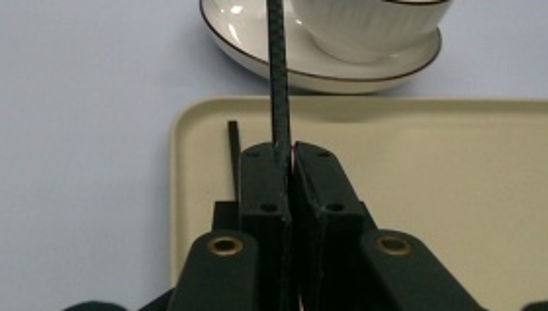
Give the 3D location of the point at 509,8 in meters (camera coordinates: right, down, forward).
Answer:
(0.245, -0.153, 0.460)

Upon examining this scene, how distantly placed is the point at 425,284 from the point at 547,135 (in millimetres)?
290

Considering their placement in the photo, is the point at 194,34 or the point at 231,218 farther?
the point at 194,34

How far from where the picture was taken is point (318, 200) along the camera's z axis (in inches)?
3.16

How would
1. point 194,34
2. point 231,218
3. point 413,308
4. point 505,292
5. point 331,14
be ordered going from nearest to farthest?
point 413,308 < point 231,218 < point 505,292 < point 331,14 < point 194,34

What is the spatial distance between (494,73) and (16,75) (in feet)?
1.176

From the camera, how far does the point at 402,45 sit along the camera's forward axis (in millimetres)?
286

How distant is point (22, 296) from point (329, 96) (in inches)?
7.84

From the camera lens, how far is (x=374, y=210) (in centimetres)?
22.8

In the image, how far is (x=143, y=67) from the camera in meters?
0.290

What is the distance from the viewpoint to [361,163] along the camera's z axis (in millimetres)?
253

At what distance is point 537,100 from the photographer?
0.310 meters

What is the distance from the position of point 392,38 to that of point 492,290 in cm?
15.8

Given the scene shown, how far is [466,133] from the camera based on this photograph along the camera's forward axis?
289mm

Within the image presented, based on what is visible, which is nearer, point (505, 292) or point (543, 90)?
point (505, 292)

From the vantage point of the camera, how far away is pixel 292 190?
0.309ft

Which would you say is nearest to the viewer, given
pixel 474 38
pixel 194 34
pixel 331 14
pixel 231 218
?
pixel 231 218

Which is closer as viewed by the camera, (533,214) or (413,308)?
(413,308)

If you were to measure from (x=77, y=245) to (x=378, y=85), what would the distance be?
195 millimetres

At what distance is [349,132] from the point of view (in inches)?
10.69

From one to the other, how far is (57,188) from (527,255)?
240 mm

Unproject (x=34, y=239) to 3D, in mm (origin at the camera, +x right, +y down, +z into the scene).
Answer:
(-109, 38, 185)

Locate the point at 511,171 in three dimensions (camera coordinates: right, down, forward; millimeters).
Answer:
(144, 10, 268)
